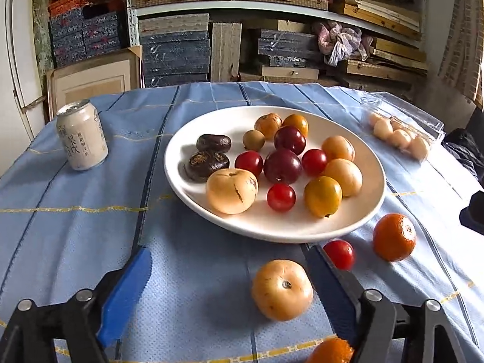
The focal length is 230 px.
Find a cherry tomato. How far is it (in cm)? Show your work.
Pixel: (280, 195)
Edges: (266, 197), (296, 197)
Apparent span = 296 − 266 = 30 px
True span ≈ 2.7 cm
Distance = focal length × true span ÷ apparent span = 230 × 2.7 ÷ 30 = 20.7 cm
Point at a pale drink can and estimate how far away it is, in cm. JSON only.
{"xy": [78, 124], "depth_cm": 24.3}
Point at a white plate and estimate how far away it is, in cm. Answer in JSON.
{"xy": [295, 226], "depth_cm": 20.4}
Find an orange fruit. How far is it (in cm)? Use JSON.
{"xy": [393, 238], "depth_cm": 15.8}
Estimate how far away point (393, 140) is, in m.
0.339
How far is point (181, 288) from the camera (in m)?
0.166
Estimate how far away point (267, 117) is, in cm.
31.1
